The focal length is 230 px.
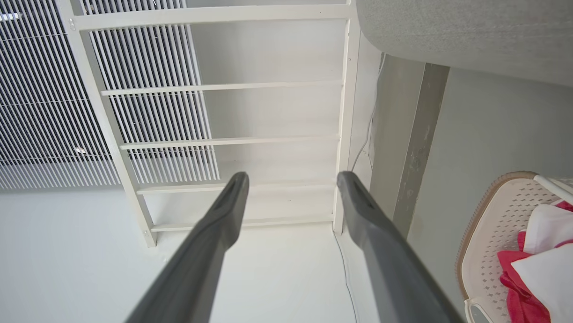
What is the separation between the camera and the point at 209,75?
95.8 cm

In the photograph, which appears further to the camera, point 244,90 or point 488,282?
point 244,90

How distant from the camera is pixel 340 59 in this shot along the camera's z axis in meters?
0.942

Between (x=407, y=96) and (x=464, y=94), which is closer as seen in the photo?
(x=464, y=94)

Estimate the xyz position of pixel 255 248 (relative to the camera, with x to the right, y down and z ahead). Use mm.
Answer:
(-133, 380, 1008)

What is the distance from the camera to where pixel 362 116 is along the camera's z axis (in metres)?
1.019

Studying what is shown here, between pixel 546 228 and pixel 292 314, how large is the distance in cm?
87.0

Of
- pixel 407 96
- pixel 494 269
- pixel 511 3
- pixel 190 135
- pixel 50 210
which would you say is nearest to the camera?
pixel 511 3

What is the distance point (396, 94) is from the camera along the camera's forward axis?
764mm

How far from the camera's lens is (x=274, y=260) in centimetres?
99.3

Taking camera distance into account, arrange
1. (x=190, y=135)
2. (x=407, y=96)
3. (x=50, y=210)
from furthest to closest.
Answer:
(x=50, y=210) → (x=190, y=135) → (x=407, y=96)

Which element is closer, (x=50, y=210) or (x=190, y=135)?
(x=190, y=135)

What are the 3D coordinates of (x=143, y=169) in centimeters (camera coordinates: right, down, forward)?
(-59.8, 3.6, 95.5)

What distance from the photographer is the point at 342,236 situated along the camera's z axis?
1026mm

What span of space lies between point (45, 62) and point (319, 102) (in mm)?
1067

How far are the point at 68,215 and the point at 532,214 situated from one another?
5.441 ft

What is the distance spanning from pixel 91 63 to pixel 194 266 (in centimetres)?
92.7

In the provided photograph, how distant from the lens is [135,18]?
0.654m

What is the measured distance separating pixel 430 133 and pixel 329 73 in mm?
474

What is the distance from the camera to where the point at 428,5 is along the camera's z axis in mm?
210

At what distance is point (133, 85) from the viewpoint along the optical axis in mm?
774

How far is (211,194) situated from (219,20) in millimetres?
730

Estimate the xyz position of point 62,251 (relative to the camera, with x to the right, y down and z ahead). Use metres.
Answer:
(-1.042, 0.423, 1.030)
